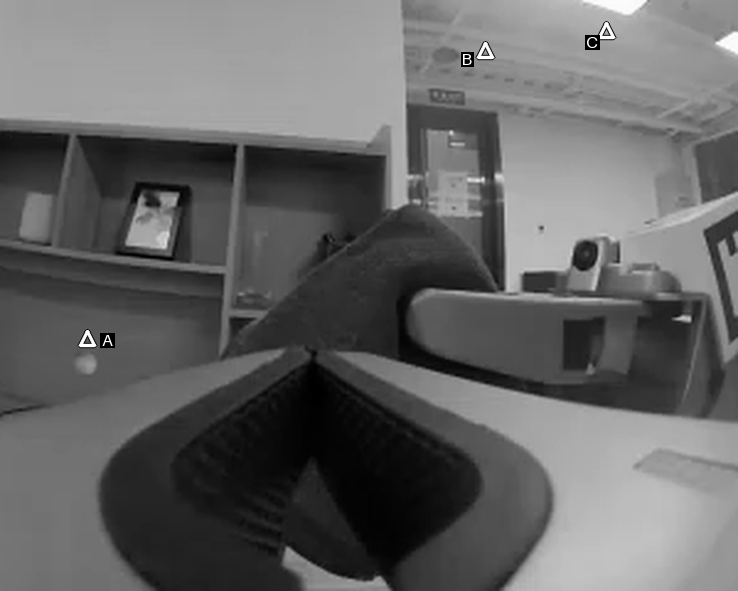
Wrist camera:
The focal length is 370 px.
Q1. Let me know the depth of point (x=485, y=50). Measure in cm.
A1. It's 258.8 cm away.

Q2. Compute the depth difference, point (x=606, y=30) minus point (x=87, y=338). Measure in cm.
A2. Point (x=606, y=30) is farther by 168.5 cm.

